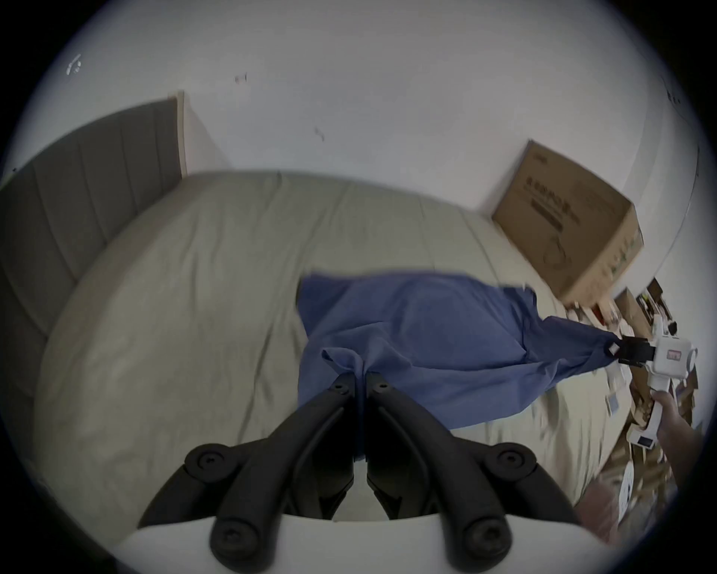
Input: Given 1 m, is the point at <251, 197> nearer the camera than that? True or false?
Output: true
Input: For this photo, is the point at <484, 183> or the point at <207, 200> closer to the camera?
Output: point at <207, 200>
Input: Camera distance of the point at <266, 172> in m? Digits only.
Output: 0.661
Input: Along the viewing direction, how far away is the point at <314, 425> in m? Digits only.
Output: 0.064
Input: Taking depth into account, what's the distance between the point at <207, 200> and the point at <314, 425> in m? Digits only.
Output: 0.650
